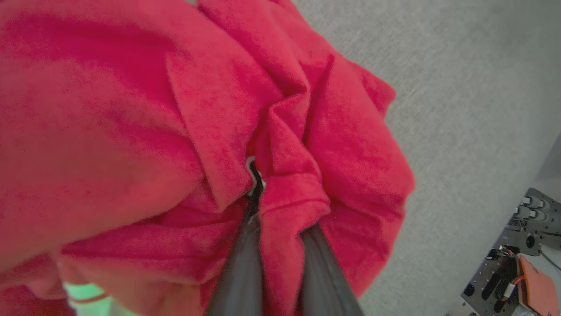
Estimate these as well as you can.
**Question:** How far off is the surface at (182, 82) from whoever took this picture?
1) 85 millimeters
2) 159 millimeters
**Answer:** 1) 85 millimeters

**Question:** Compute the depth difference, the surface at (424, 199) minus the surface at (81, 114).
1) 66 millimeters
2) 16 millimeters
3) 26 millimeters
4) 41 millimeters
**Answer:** 1) 66 millimeters

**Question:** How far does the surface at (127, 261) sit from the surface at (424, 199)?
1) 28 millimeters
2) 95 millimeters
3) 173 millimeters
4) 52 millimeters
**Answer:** 3) 173 millimeters

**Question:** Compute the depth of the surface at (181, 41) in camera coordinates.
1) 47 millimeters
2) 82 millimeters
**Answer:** 2) 82 millimeters

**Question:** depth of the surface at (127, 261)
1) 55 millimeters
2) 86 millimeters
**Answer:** 2) 86 millimeters

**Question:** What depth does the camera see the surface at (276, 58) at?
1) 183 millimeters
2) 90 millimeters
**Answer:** 2) 90 millimeters

